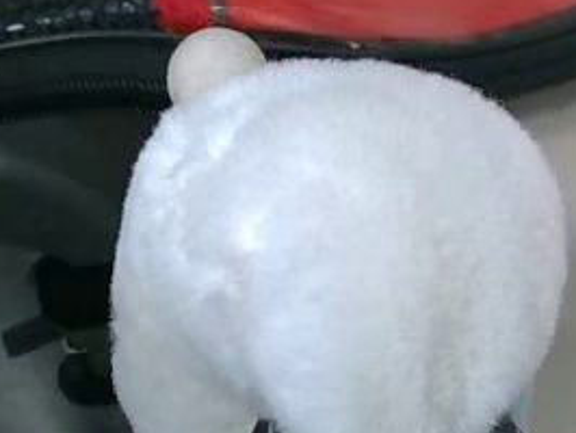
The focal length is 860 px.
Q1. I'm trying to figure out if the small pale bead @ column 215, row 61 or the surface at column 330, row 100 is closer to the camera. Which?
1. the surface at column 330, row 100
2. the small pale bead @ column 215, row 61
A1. 1

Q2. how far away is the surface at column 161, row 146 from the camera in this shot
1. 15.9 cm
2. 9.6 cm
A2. 2

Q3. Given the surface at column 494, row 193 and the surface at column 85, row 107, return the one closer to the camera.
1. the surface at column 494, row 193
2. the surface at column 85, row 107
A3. 1

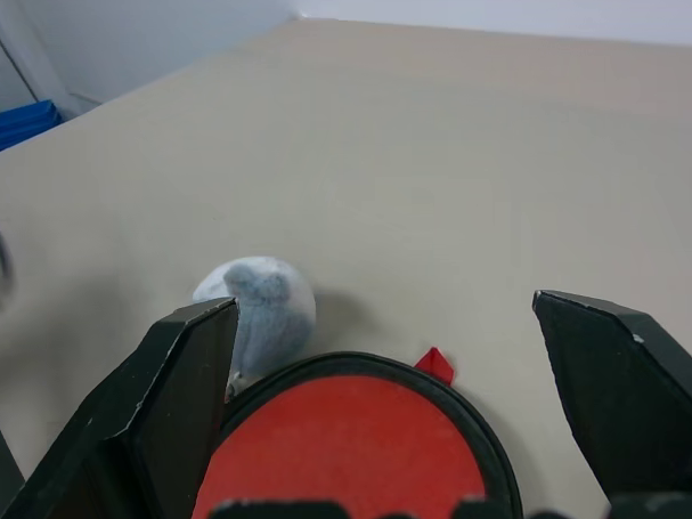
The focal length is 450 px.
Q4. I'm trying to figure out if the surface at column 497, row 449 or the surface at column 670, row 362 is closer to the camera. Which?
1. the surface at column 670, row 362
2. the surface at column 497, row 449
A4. 1

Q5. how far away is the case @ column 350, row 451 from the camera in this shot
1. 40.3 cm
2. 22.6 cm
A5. 2

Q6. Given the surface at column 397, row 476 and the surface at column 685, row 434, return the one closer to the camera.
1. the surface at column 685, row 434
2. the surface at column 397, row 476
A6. 1

